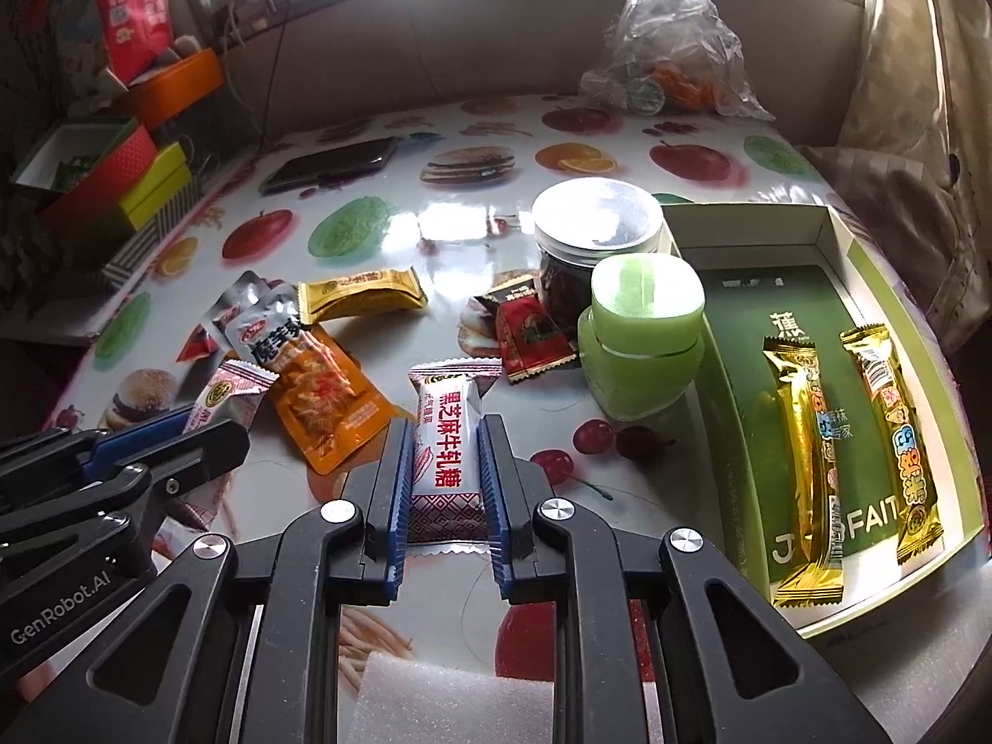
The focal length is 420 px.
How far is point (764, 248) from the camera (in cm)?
22.9
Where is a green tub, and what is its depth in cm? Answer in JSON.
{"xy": [642, 333], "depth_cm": 14.6}
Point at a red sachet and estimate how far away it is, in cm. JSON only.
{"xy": [528, 336], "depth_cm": 22.3}
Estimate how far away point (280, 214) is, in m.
0.420
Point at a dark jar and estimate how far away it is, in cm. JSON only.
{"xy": [594, 243], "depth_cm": 18.7}
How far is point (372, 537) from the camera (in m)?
0.074
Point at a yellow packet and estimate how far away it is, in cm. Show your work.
Location: (364, 291)
Endpoints: (299, 304), (421, 286)
Span in the image = √((421 − 299)² + (304 − 286)²) = 123 px
True span ≈ 7.9 cm
Depth = focal length × true span / span in the image = 420 × 7.9 / 123 = 27.0 cm
